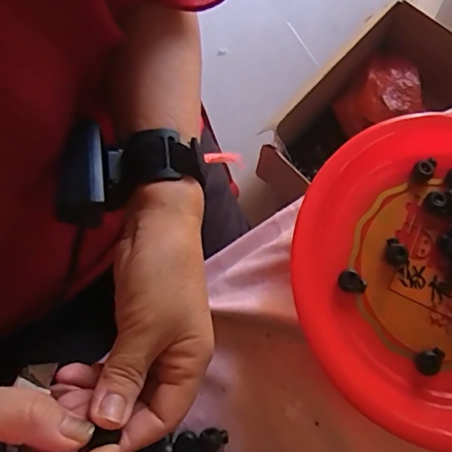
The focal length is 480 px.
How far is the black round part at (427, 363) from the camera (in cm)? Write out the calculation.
Opposite edges: (413, 361), (443, 361)
True size ≈ 2.3 cm
Size in the image = 443 - 413 = 30 px
Depth = focal length · true size / size in the image = 480 · 2.3 / 30 = 36.8 cm
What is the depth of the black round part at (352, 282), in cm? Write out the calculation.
Opposite edges: (337, 284), (366, 284)
True size ≈ 2.3 cm
Size in the image = 366 - 337 = 29 px
Depth = focal length · true size / size in the image = 480 · 2.3 / 29 = 38.1 cm
